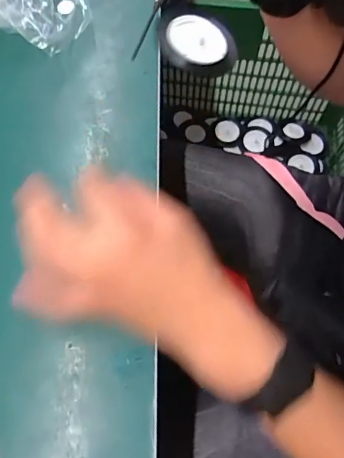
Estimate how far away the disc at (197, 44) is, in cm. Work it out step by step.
Edge pixels: (159, 39), (234, 39)
Physical size ≈ 8.6 cm
Size in the image = 234 - 159 = 75 px
Focal length ≈ 430 px
Depth = focal length × physical size / size in the image = 430 × 8.6 / 75 = 49.3 cm
